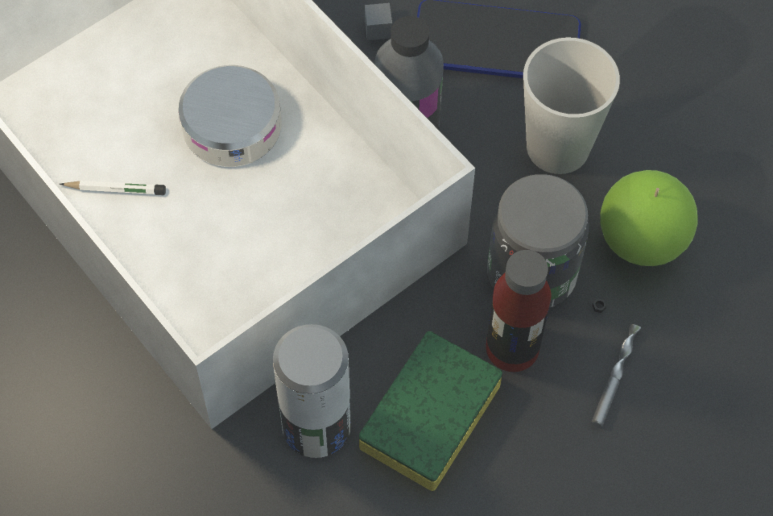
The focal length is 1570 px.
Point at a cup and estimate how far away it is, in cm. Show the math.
Location: (567, 89)
Edges: (533, 161), (587, 41)
Span in pixels = sqrt((587 - 533)**2 + (161 - 41)**2) = 132 px
Real span ~ 11.5 cm
Depth = focal length * real span / span in pixels = 1570 * 11.5 / 132 = 136.8 cm
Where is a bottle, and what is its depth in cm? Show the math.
Location: (518, 312)
Edges: (491, 306), (547, 315)
Span in pixels = sqrt((547 - 491)**2 + (315 - 306)**2) = 57 px
Real span ~ 4.2 cm
Depth = focal length * real span / span in pixels = 1570 * 4.2 / 57 = 115.7 cm
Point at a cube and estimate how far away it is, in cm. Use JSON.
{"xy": [378, 21], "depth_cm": 137.2}
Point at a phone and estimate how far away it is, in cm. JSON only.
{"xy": [491, 35], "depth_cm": 138.3}
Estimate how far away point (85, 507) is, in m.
1.185
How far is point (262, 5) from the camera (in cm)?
134.5
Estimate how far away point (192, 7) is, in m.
1.401
